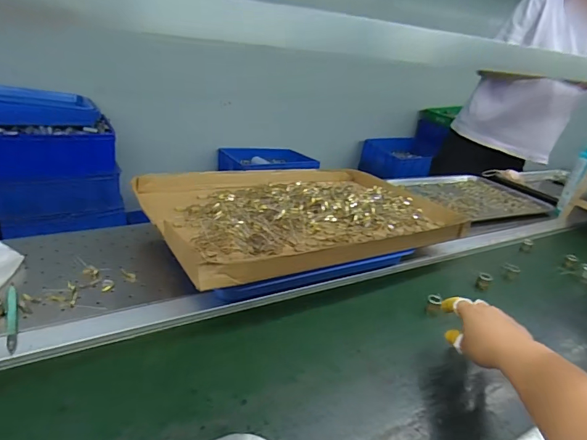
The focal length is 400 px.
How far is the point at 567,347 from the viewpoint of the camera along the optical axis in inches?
22.30

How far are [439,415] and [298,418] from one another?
0.511 ft

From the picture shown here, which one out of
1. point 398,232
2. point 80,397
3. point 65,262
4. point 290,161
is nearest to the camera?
point 80,397

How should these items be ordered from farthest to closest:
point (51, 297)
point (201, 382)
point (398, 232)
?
point (398, 232) > point (51, 297) > point (201, 382)

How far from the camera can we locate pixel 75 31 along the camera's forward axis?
172.4 cm

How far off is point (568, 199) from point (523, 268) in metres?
0.365

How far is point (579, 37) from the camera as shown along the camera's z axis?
1318 millimetres

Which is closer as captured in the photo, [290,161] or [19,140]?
[19,140]

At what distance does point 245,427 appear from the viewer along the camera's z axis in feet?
1.300

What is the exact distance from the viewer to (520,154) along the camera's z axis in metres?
1.445

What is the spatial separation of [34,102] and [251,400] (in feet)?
4.790

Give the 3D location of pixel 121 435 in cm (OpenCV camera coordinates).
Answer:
(-15.7, 19.7, 36.9)

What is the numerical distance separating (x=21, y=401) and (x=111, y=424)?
0.311 feet

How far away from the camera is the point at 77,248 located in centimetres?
62.3

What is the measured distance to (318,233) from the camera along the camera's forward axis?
2.150 ft

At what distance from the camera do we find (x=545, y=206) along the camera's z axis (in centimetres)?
105.0

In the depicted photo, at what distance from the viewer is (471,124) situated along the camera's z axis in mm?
1449

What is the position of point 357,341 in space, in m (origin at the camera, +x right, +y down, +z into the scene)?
(0.083, 0.158, 0.525)

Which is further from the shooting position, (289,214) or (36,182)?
(36,182)

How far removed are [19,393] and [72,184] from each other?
1294mm

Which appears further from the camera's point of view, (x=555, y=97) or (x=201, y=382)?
(x=555, y=97)

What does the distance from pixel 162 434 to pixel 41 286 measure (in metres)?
0.281

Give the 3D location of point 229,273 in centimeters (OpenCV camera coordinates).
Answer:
(-7.9, 6.6, 49.9)
